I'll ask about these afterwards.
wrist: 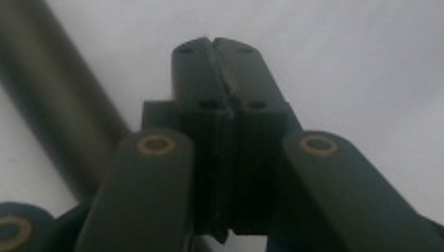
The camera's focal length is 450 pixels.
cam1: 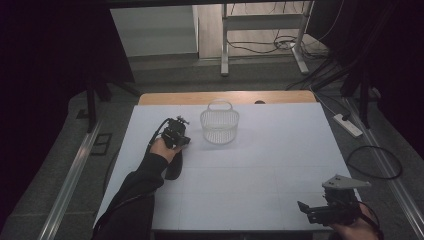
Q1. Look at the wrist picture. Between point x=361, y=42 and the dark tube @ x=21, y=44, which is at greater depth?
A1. point x=361, y=42

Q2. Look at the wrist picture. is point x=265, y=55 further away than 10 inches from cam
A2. no

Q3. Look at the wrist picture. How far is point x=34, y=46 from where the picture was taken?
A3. 3.7 inches

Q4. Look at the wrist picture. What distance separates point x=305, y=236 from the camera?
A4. 2.8 inches

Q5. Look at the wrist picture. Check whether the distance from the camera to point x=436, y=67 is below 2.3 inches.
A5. no

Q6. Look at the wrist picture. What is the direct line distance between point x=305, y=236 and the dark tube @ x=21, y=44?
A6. 2.7 inches

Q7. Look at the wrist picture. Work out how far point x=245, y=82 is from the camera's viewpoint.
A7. 3.6 inches

